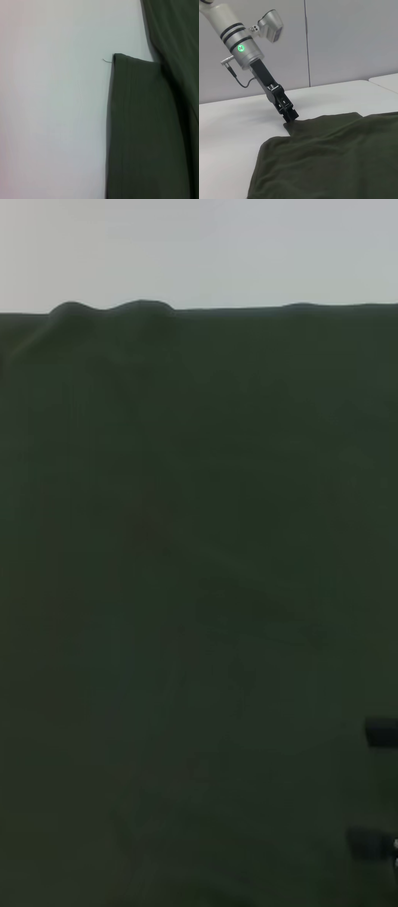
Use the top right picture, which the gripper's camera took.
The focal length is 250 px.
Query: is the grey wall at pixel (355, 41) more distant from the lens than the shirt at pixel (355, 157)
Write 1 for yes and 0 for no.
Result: 1
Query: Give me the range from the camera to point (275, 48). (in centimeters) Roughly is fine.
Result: 80 centimeters
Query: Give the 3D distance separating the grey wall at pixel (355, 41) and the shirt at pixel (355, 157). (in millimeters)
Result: 539 millimeters
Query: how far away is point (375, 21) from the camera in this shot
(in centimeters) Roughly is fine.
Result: 86 centimeters
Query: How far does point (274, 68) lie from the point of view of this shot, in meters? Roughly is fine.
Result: 0.82 meters
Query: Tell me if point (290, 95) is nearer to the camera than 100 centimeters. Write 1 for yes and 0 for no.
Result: 1
